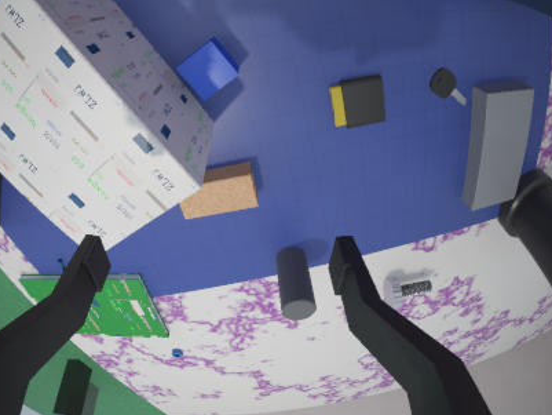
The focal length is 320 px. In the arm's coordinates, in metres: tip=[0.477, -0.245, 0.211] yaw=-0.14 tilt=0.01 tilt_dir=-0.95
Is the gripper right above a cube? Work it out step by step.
Cube: at (208, 68)
Where the gripper would land: (228, 110)
Offset right in the picture: about -0.011 m
Offset up in the picture: about 0.038 m
Picture right, in the arm's axes = (cos(yaw), sin(yaw)) = (cos(-0.14), sin(-0.14)) = (0.990, -0.140)
Picture up, in the arm's axes = (-sin(yaw), cos(yaw)) = (0.140, 0.990)
Move = offset right * picture right + offset up * picture up = -0.011 * (0.990, -0.140) + 0.038 * (0.140, 0.990) = (-0.006, 0.039) m
Goal = tip + move = (0.477, -0.245) + (-0.006, 0.039) = (0.471, -0.206) m
Distance to move = sqrt((-0.006)^2 + 0.039^2) = 0.039 m
Lined up (within 0.02 m)? 0.039 >= 0.02, so no
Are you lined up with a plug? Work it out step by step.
Plug: at (358, 101)
Where the gripper would land: (228, 110)
Offset right in the picture: about 0.095 m
Offset up in the picture: about 0.013 m
Picture right, in the arm's axes = (cos(yaw), sin(yaw)) = (cos(-0.14), sin(-0.14)) = (0.990, -0.140)
Picture up, in the arm's axes = (-sin(yaw), cos(yaw)) = (0.140, 0.990)
Move = offset right * picture right + offset up * picture up = 0.095 * (0.990, -0.140) + 0.013 * (0.140, 0.990) = (0.096, 0.000) m
Goal = tip + move = (0.477, -0.245) + (0.096, 0.000) = (0.573, -0.245) m
Distance to move = sqrt(0.096^2 + 0.000^2) = 0.096 m
Lined up (within 0.02 m)? 0.096 >= 0.02, so no
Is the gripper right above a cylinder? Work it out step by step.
Cylinder: at (295, 284)
Where the gripper would land: (228, 110)
Offset right in the picture: about 0.056 m
Offset up in the picture: about -0.139 m
Picture right, in the arm's axes = (cos(yaw), sin(yaw)) = (cos(-0.14), sin(-0.14)) = (0.990, -0.140)
Picture up, in the arm's axes = (-sin(yaw), cos(yaw)) = (0.140, 0.990)
Move = offset right * picture right + offset up * picture up = 0.056 * (0.990, -0.140) + (-0.139) * (0.140, 0.990) = (0.036, -0.145) m
Goal = tip + move = (0.477, -0.245) + (0.036, -0.145) = (0.513, -0.390) m
Distance to move = sqrt(0.036^2 + (-0.145)^2) = 0.149 m
Lined up (within 0.02 m)? 0.149 >= 0.02, so no
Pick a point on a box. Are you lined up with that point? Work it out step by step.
Box: at (222, 192)
Where the gripper would land: (228, 110)
Offset right in the picture: about -0.006 m
Offset up in the picture: about -0.059 m
Picture right, in the arm's axes = (cos(yaw), sin(yaw)) = (cos(-0.14), sin(-0.14)) = (0.990, -0.140)
Picture up, in the arm's axes = (-sin(yaw), cos(yaw)) = (0.140, 0.990)
Move = offset right * picture right + offset up * picture up = -0.006 * (0.990, -0.140) + (-0.059) * (0.140, 0.990) = (-0.014, -0.058) m
Goal = tip + move = (0.477, -0.245) + (-0.014, -0.058) = (0.463, -0.303) m
Distance to move = sqrt((-0.014)^2 + (-0.058)^2) = 0.060 m
Lined up (within 0.02 m)? 0.060 >= 0.02, so no
